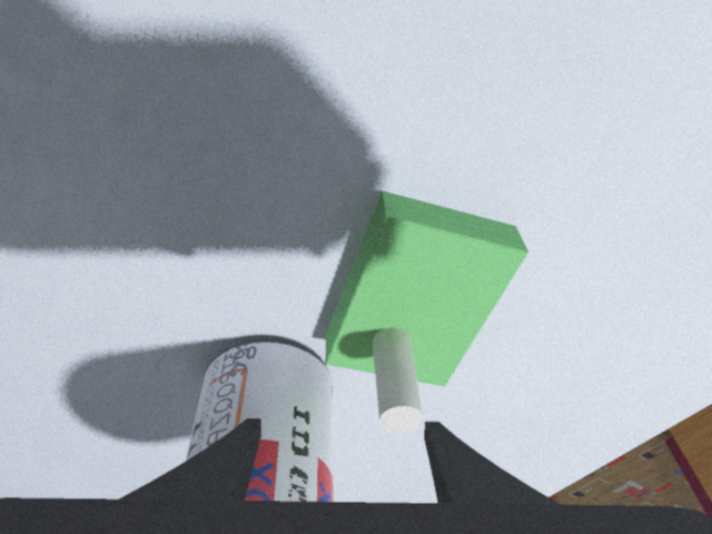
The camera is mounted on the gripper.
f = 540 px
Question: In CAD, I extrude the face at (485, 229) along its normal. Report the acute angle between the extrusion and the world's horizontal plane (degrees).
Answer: approx. 0°

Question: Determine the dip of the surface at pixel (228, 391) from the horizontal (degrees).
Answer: approx. 90°

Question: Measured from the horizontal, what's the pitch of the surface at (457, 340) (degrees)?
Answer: approx. 0°

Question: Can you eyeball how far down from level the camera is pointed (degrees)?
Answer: approx. 52°

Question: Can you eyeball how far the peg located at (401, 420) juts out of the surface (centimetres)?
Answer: approx. 3 cm

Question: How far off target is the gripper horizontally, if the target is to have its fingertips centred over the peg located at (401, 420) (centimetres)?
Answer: approx. 4 cm

